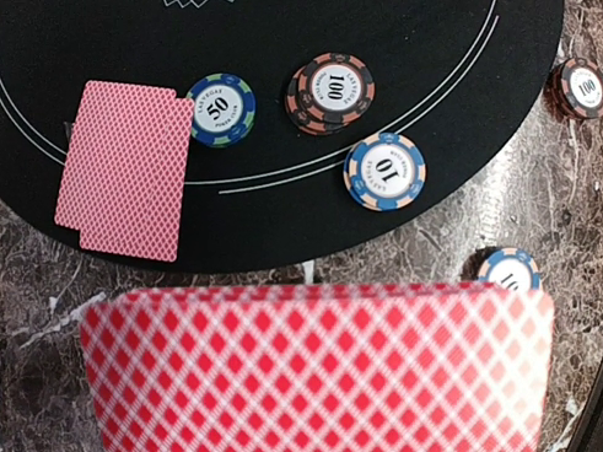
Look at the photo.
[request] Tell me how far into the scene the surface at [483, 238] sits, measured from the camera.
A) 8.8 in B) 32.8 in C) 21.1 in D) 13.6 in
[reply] A) 8.8 in
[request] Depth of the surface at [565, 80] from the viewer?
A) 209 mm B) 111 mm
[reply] A) 209 mm
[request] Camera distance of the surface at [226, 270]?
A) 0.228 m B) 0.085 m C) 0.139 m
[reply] A) 0.228 m
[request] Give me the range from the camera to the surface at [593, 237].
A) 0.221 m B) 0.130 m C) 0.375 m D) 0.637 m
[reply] A) 0.221 m
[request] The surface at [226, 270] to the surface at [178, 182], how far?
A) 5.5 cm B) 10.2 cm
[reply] A) 5.5 cm
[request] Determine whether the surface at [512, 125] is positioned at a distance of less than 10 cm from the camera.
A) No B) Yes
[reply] A) No
